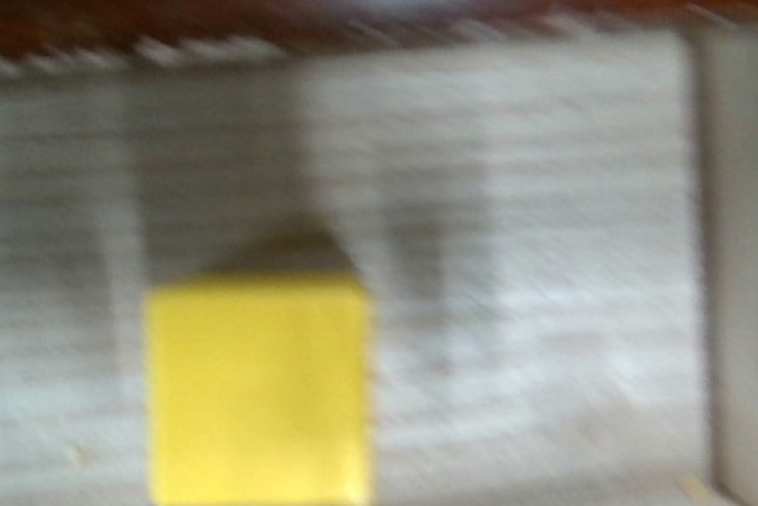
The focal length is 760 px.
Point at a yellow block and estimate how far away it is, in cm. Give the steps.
Pixel: (257, 359)
Opposite edges: (151, 396), (367, 393)
Size in the image = √((367 − 151)² + (396 − 393)²) = 216 px
Real size ≈ 4.7 cm
Depth = focal length × real size / size in the image = 760 × 4.7 / 216 = 16.5 cm
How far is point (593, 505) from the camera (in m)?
0.224
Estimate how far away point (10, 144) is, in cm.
20.5
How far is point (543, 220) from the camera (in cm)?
21.6
